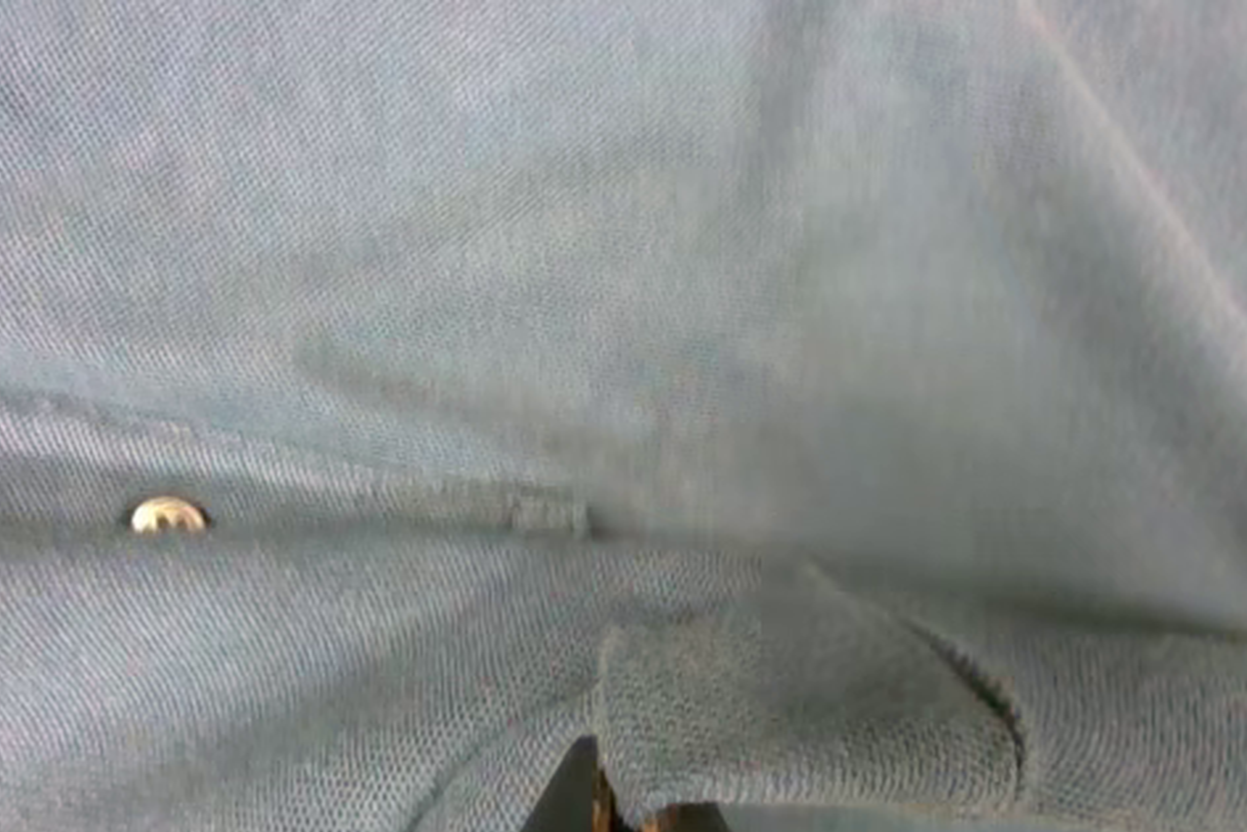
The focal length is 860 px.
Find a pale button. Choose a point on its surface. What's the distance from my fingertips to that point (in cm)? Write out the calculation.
Where the fingertips would meet: pixel (627, 780), depth ~ 9.5 cm
Pale button: pixel (167, 516), depth ~ 14.1 cm
Ahead = object depth - fingertip depth = 14.1 - 9.5 = 4.6 cm
Right of the fingertips ~ -7.6 cm
Down from the fingertips ~ -2.7 cm
Straight-line distance = sqrt(ahead**2 + right**2 + down**2) = sqrt(4.6**2 + (-7.6)**2 + (-2.7)**2) = 9.3 cm
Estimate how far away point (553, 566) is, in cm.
15.3
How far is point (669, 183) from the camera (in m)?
0.15
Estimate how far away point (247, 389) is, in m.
0.14
